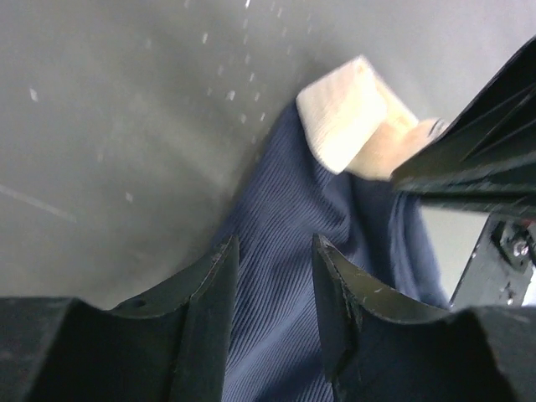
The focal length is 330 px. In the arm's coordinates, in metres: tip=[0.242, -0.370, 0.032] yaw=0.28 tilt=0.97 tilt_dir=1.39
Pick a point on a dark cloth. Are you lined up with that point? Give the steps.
Dark cloth: at (293, 200)
Going straight down, the gripper lands at: (260, 240)
Gap right in the image ≈ 0.019 m
Gap up in the image ≈ 0.019 m
Image right, in the arm's axes = (cos(yaw), sin(yaw)) = (cos(0.28), sin(0.28)) = (0.961, 0.276)
Image up, in the arm's axes = (-sin(yaw), cos(yaw)) = (-0.276, 0.961)
Move = gap right * image right + gap up * image up = 0.019 * (0.961, 0.276) + 0.019 * (-0.276, 0.961) = (0.013, 0.024) m
New position = tip + move = (0.242, -0.370) + (0.013, 0.024) = (0.255, -0.346) m
Length of the move = sqrt(0.013^2 + 0.024^2) = 0.027 m
Lined up (within 0.02 m)? 0.027 >= 0.02, so no
